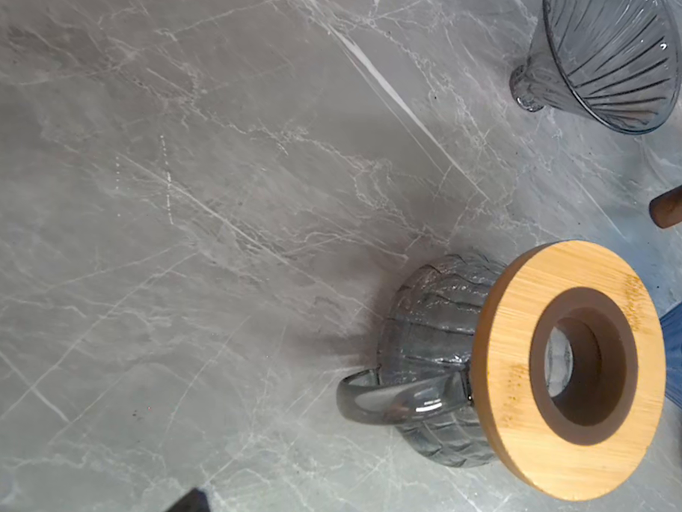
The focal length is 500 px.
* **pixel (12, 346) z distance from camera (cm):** 24.5
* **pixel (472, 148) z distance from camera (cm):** 31.5
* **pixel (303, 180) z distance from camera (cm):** 28.4
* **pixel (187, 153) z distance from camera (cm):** 27.0
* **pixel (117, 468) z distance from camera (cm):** 25.0
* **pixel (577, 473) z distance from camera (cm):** 18.9
